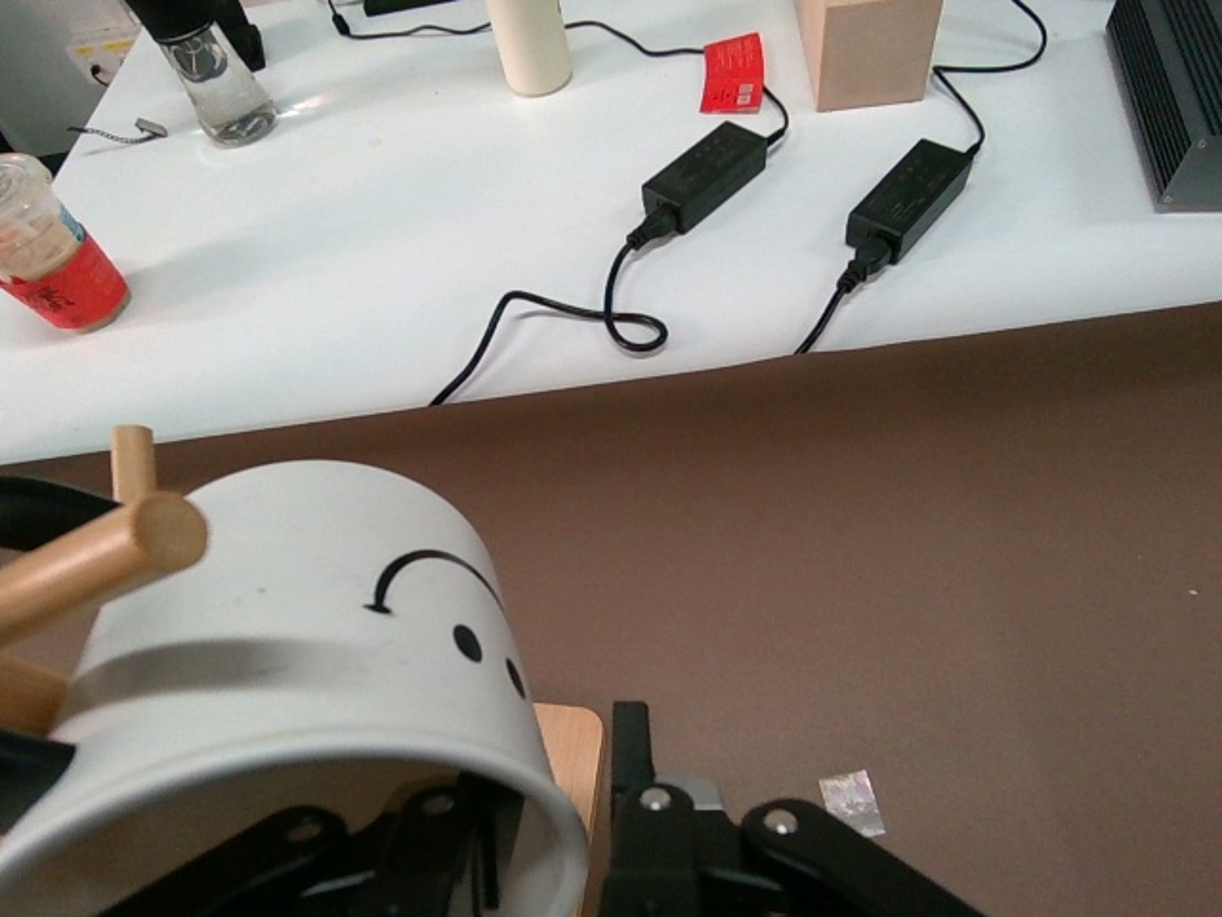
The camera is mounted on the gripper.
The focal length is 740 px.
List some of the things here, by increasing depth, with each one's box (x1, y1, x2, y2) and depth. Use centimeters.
- wooden block: [535, 703, 605, 841], 38.2 cm
- black power adapter: [846, 139, 972, 264], 55.4 cm
- plastic drink cup: [0, 153, 130, 332], 58.6 cm
- black power adapter: [642, 122, 768, 233], 60.3 cm
- wooden block: [796, 0, 941, 111], 61.4 cm
- red tag: [0, 235, 128, 331], 61.6 cm
- red tag: [701, 32, 764, 113], 69.3 cm
- clear bottle: [128, 0, 277, 147], 74.1 cm

